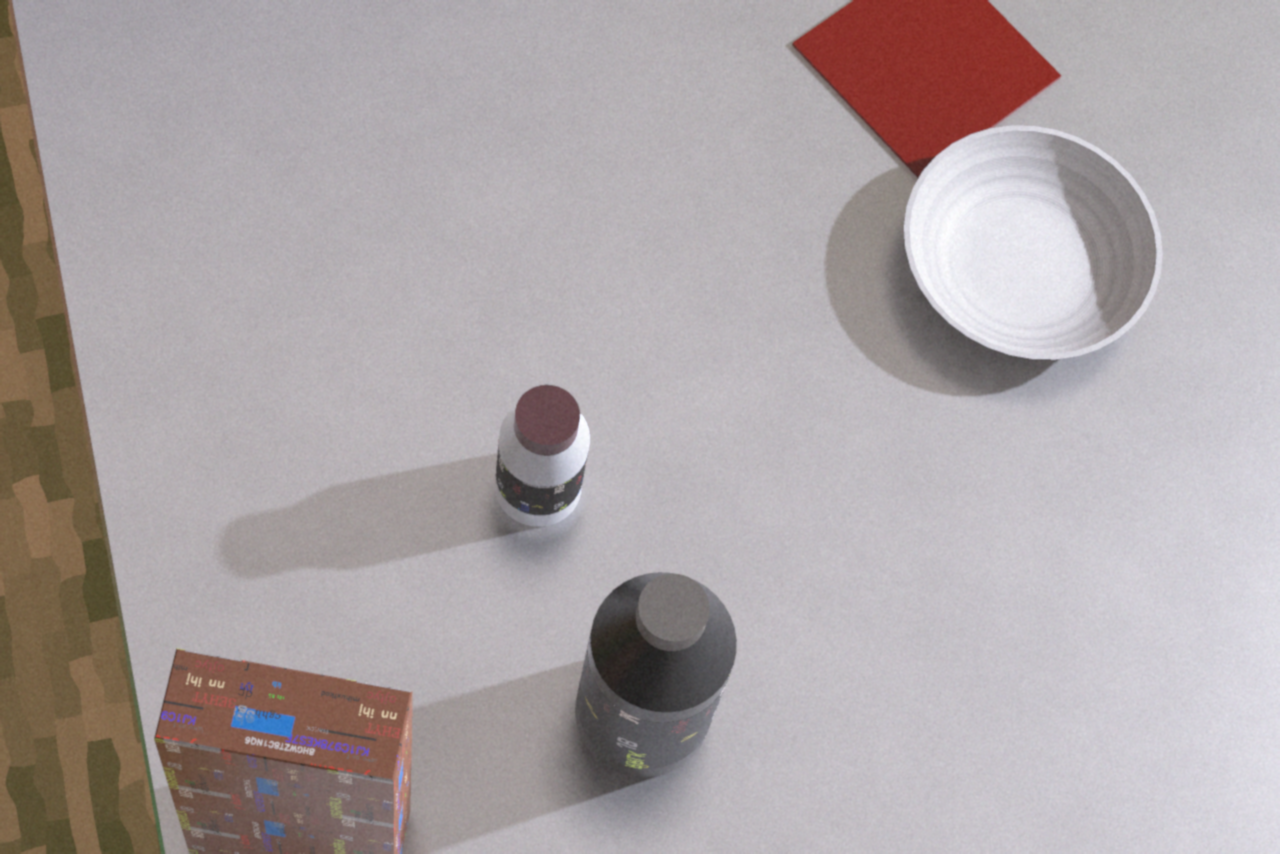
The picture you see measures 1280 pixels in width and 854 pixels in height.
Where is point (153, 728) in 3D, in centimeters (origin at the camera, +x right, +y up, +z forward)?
(-22.5, -13.9, 119.9)

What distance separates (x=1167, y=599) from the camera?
49.89 inches

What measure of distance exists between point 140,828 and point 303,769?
0.904 meters

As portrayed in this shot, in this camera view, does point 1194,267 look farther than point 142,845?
No

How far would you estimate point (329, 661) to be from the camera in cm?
121.8

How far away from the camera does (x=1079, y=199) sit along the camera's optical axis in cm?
134.0

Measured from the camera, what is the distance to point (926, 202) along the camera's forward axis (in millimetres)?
1321

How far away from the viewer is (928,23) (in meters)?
1.382

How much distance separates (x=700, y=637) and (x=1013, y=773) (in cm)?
21.1

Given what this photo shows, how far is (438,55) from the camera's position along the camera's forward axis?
4.434 ft

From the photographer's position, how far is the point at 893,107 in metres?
1.360

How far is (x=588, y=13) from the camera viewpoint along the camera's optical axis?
1.369 metres

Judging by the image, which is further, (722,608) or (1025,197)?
(1025,197)

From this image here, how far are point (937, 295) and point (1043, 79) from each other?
0.153 metres

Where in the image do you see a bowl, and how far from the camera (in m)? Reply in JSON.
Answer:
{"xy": [1033, 242], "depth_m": 1.334}

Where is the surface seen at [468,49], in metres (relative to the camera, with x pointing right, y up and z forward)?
(-0.090, 0.197, 1.354)

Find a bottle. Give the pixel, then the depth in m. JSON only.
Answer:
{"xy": [541, 457], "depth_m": 1.188}

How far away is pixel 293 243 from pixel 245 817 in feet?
1.078

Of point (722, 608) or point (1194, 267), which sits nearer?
point (722, 608)
